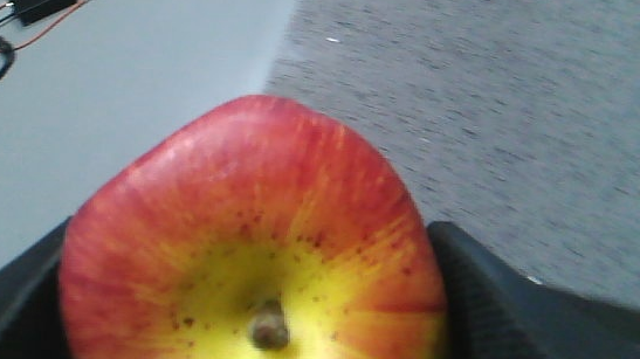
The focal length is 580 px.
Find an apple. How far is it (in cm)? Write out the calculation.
Pixel: (248, 274)
Edge pixels: (63, 255), (433, 255)
Span in the image = 433 − 63 = 370 px
Real span ≈ 6.1 cm
Distance = focal length × real span / span in the image = 580 × 6.1 / 370 = 9.6 cm
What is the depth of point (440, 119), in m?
0.36
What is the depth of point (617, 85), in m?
0.37
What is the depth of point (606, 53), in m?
0.39
